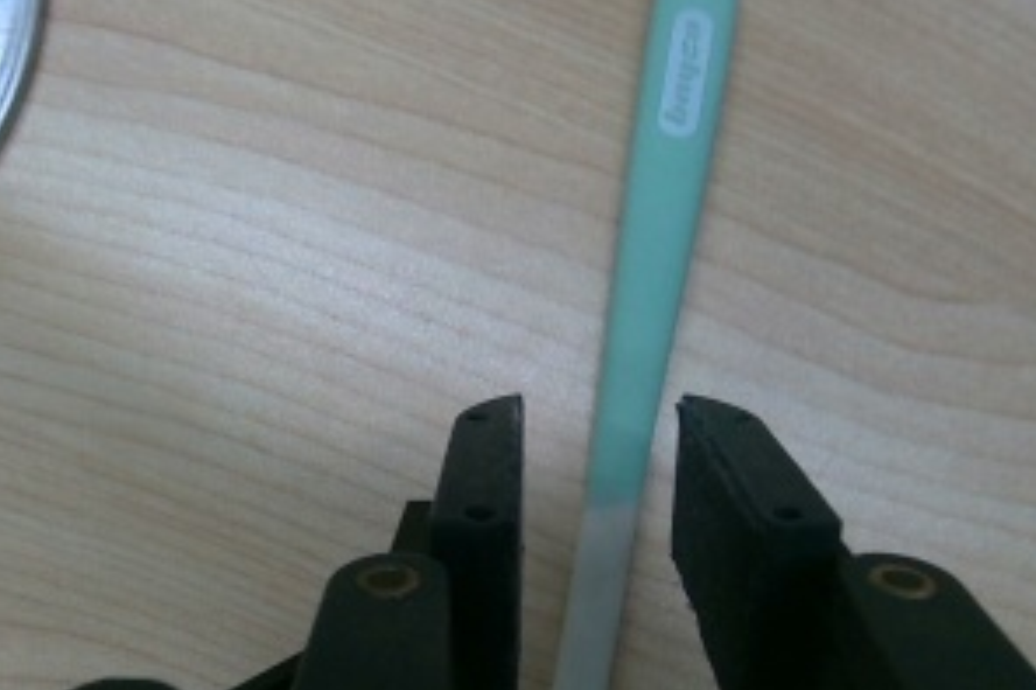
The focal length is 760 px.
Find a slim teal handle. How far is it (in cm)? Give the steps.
Location: (684, 68)
Endpoints: (621, 239), (690, 251)
Apparent span = √((690 - 621)² + (251 - 239)²) = 70 px
Actual span ≈ 1.2 cm
Distance = focal length × actual span / apparent span = 760 × 1.2 / 70 = 13.0 cm
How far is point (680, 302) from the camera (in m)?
0.136
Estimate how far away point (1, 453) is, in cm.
13.2
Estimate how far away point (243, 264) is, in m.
0.137
